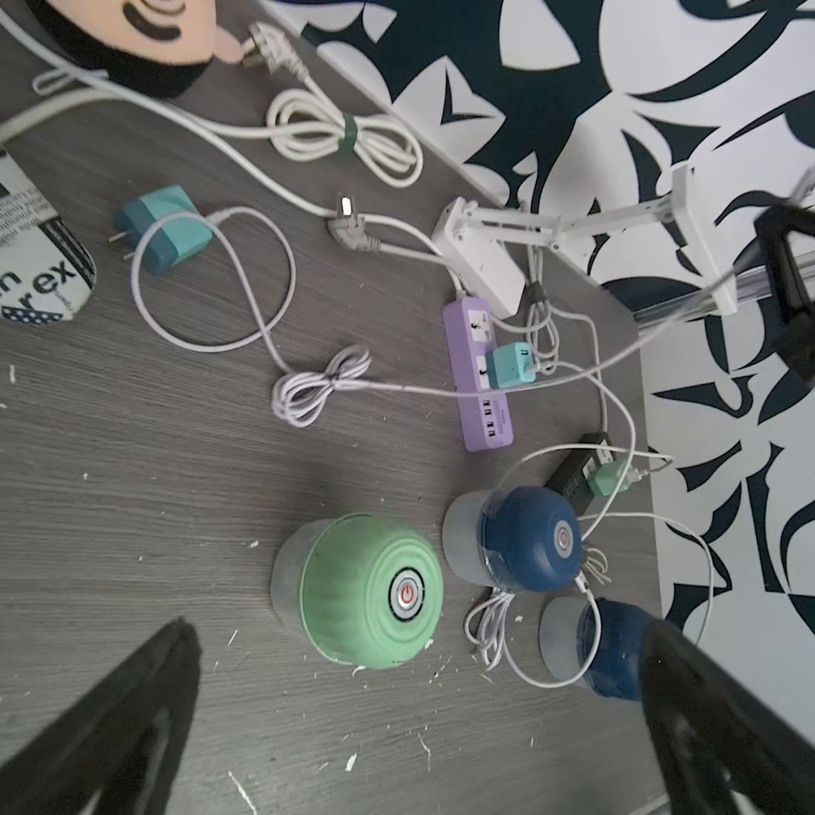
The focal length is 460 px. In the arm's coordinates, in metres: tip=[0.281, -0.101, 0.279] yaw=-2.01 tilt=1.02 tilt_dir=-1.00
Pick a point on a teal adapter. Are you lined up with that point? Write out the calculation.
Teal adapter: pixel (185, 236)
Spot straight below the gripper: (132, 593)
Offset right in the picture ≈ -0.015 m (as if seen from straight overhead; perspective puts the point's pixel right of the landing spot)
Offset up in the picture ≈ 0.212 m
Picture right, in the arm's axes = (cos(yaw), sin(yaw)) = (cos(-2.01), sin(-2.01)) = (-0.425, -0.905)
Picture up, in the arm's axes = (-sin(yaw), cos(yaw)) = (0.905, -0.425)
Move = offset right · picture right + offset up · picture up = -0.015 · (-0.425, -0.905) + 0.212 · (0.905, -0.425) = (0.198, -0.077) m
Goal = tip + move = (0.281, -0.101) + (0.198, -0.077) = (0.479, -0.178) m
Distance to move = √(0.198² + (-0.077)²) = 0.212 m
Lined up (within 0.02 m)? 0.212 ≥ 0.02, so no
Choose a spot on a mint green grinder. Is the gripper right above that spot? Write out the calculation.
Mint green grinder: pixel (356, 589)
Spot straight below the gripper: (132, 593)
Offset right in the picture ≈ 0.091 m
Offset up in the picture ≈ 0.003 m
Picture right, in the arm's axes = (cos(yaw), sin(yaw)) = (cos(-2.01), sin(-2.01)) = (-0.425, -0.905)
Picture up, in the arm's axes = (-sin(yaw), cos(yaw)) = (0.905, -0.425)
Move = offset right · picture right + offset up · picture up = 0.091 · (-0.425, -0.905) + 0.003 · (0.905, -0.425) = (-0.036, -0.084) m
Goal = tip + move = (0.281, -0.101) + (-0.036, -0.084) = (0.245, -0.185) m
Distance to move = √((-0.036)² + (-0.084)²) = 0.091 m
Lined up (within 0.02 m)? 0.091 ≥ 0.02, so no
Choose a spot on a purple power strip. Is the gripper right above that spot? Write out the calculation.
Purple power strip: pixel (470, 335)
Spot straight below the gripper: (132, 593)
Offset right in the picture ≈ 0.275 m
Offset up in the picture ≈ 0.235 m
Picture right, in the arm's axes = (cos(yaw), sin(yaw)) = (cos(-2.01), sin(-2.01)) = (-0.425, -0.905)
Picture up, in the arm's axes = (-sin(yaw), cos(yaw)) = (0.905, -0.425)
Move = offset right · picture right + offset up · picture up = 0.275 · (-0.425, -0.905) + 0.235 · (0.905, -0.425) = (0.096, -0.349) m
Goal = tip + move = (0.281, -0.101) + (0.096, -0.349) = (0.377, -0.450) m
Distance to move = √(0.096² + (-0.349)²) = 0.362 m
Lined up (within 0.02 m)? 0.362 ≥ 0.02, so no
